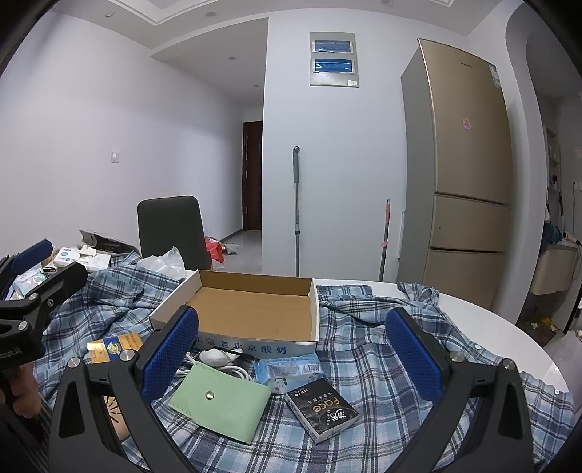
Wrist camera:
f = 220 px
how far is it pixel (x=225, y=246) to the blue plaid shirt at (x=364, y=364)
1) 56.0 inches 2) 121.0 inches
2
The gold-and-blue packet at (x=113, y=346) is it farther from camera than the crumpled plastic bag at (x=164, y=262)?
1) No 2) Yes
1
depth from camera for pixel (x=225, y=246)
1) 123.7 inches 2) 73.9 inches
1
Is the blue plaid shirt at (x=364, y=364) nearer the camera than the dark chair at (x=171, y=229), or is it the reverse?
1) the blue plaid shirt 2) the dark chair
1
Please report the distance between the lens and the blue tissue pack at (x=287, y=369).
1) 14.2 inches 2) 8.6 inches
2
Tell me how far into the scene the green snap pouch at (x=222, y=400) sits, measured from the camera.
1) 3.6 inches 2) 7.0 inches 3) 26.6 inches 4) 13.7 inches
2
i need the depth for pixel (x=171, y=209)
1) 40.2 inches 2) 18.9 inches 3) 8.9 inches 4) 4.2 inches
1
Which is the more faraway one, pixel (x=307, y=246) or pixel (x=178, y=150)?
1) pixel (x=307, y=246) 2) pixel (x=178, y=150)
2
